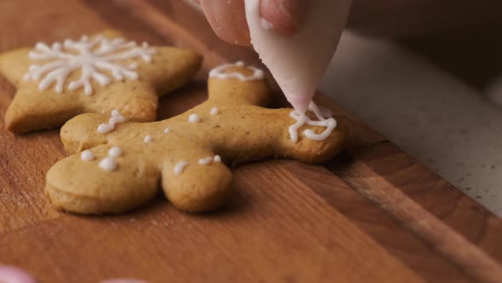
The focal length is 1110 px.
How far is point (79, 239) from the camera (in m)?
0.318
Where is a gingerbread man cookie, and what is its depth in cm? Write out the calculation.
Position in the image: (183, 150)
Opposite edges: (48, 181), (333, 119)
Span in the image = sqrt((333 - 48)**2 + (181 - 119)**2) = 292 px
Real span ~ 9.0 cm
Distance from the camera = focal length * real span / span in the image = 1110 * 9.0 / 292 = 34.2 cm
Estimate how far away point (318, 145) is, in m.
0.343
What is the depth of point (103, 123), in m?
0.352
